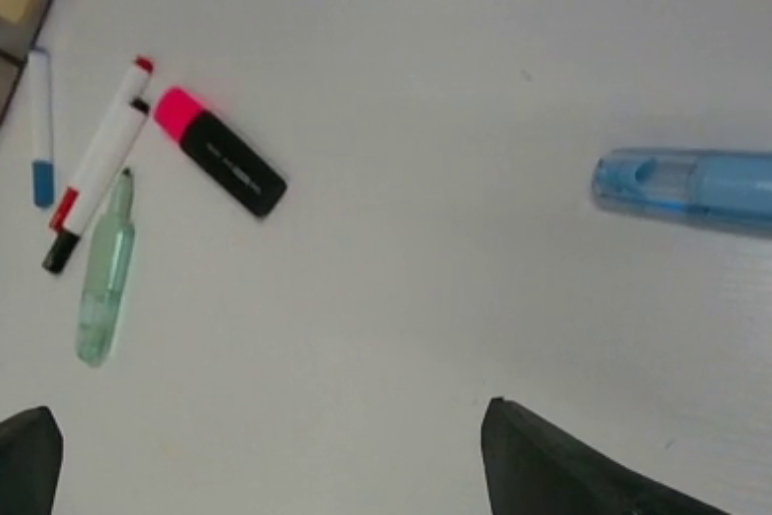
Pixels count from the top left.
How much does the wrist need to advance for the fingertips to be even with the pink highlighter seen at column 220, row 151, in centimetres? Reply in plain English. The approach-axis offset between the TCP and the pink highlighter seen at column 220, row 151 is 25.7 cm.
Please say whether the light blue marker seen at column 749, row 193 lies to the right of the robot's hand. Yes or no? Yes.
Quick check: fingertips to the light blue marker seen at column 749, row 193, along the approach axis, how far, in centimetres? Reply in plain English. Along where the gripper points, the separation between its tips and the light blue marker seen at column 749, row 193 is 12.5 cm.
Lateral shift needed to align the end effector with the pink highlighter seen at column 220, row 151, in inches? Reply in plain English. To line the gripper up with the pink highlighter seen at column 220, row 151, it needs to move 1.3 in to the left.
